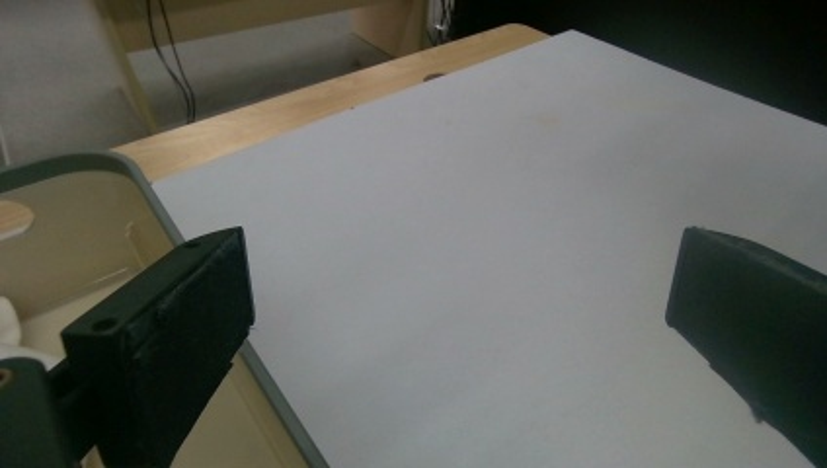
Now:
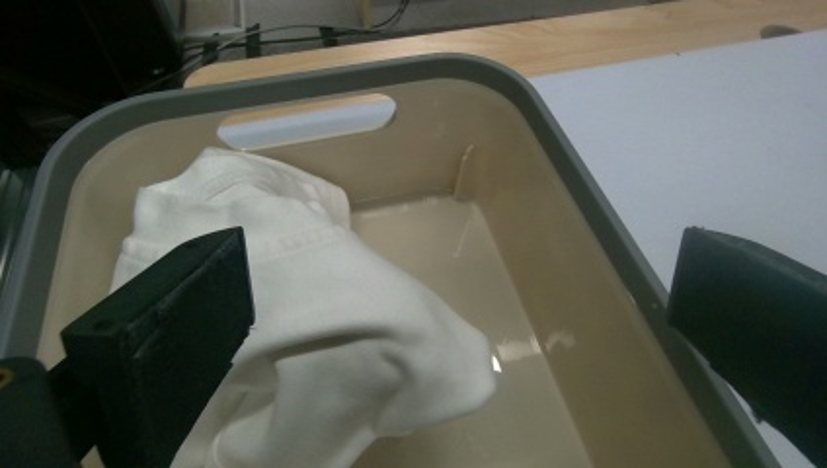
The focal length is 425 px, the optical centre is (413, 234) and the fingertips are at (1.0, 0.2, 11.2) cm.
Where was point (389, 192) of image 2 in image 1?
[78, 285]
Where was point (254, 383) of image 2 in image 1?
out of view
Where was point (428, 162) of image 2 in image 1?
[102, 249]
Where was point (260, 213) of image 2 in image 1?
out of view
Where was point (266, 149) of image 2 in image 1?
out of view
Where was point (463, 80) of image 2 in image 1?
[90, 171]
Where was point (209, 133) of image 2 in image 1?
out of view
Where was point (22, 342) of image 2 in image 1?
out of view
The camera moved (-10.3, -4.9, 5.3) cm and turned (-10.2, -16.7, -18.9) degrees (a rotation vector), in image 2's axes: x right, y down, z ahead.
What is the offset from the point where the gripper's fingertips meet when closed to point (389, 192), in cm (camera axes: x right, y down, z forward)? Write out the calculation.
Same point in image 1: (78, 285)
Lens distortion: small
With the camera's turn undone = (78, 285) rotated by (10.2, 16.7, 18.9) degrees = (253, 131)
Shift in x = 253 - 389 = -136 px
Pixels from centre = 253 - 413 = -160 px
Depth = (focal length * move right - pixels from centre * move ahead) / shift = (425 * (-10.3) - (-160) * 5.3) / (-136) = (-4377.5 - (-848)) / (-136) = -3529.5 / (-136) = 26.0 cm
Right of the camera = (x - centre x) * depth / focal length = (389 - 413) * 26.0 / 425 = -1.5 cm
Down from the camera = (y - centre y) * depth / focal length = (192 - 234) * 26.0 / 425 = -2.6 cm
From the fingertips = (right, down, depth) - fingertips = (-1.5, -2.6, 26.0) - (1.0, 0.2, 11.2) = (-2.5, -2.8, 14.8) cm
Would closing now pinch that exact spot? no
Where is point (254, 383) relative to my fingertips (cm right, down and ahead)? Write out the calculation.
Same point in image 1: out of view, so can't triangulate
Depth ~ 13.2 cm
Right of the camera = (x - centre x) * depth / focal length = (254 - 413) * 13.2 / 425 = -4.9 cm
Down from the camera = (y - centre y) * depth / focal length = (383 - 234) * 13.2 / 425 = 4.6 cm
From the fingertips = (right, down, depth) - fingertips = (-4.9, 4.6, 13.2) - (1.0, 0.2, 11.2) = (-5.9, 4.4, 2.0) cm
Would closing now pinch that exact spot? no
